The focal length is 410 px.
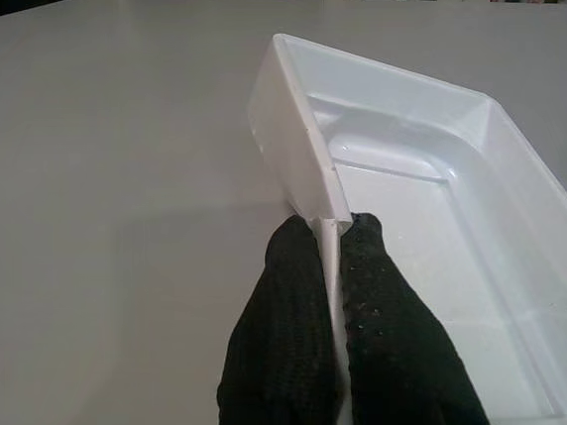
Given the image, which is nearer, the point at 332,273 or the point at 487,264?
the point at 332,273

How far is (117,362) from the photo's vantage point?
5.63 inches

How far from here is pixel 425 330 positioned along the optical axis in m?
0.062

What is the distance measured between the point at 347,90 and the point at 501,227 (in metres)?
0.085

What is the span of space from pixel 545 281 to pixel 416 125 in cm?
7.7

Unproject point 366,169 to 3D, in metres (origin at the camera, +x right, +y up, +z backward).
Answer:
(0.035, 0.018, -0.172)

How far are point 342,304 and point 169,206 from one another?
163mm

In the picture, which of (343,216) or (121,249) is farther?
(121,249)

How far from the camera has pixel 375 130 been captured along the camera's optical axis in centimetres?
16.8

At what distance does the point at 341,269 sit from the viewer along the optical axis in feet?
0.239

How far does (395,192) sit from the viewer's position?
0.171 m

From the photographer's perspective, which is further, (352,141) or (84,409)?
(352,141)

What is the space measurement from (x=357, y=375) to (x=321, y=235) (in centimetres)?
2.9

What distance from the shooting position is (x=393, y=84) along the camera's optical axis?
0.544 feet

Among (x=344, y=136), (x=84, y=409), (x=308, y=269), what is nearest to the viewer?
(x=308, y=269)

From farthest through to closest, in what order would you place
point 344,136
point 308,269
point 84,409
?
point 344,136
point 84,409
point 308,269

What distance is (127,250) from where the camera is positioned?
190 mm

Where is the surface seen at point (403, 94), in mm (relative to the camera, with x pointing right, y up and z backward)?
(50, 49, -165)

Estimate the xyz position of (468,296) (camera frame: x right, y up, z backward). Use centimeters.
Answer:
(6.6, -3.0, -14.4)

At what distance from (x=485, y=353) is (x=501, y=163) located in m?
0.087

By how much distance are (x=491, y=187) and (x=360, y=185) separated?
0.059 metres

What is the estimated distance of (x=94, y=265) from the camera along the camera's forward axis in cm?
18.3

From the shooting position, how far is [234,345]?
6.3cm
